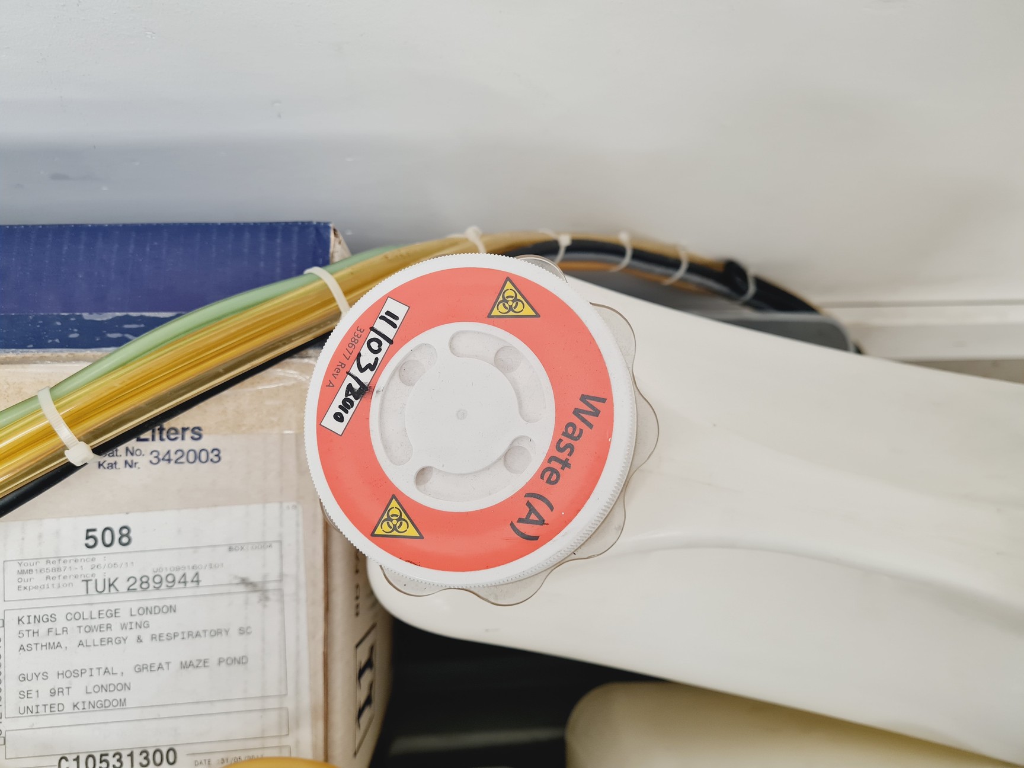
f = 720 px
Q: Exceeds 3 cm in width: the cap center recess located at (x=462, y=417)?
A: Yes.
Q: Would the red circular label located at (x=537, y=490) go between two walls 20 cm apart?
A: Yes.
Q: The white cable tie located at (x=64, y=432): how wide?
A: Approx. 0.4 cm.
Q: What is the real-world size of the white cable tie located at (x=64, y=432) at its longest?
A: Approx. 2.7 cm.
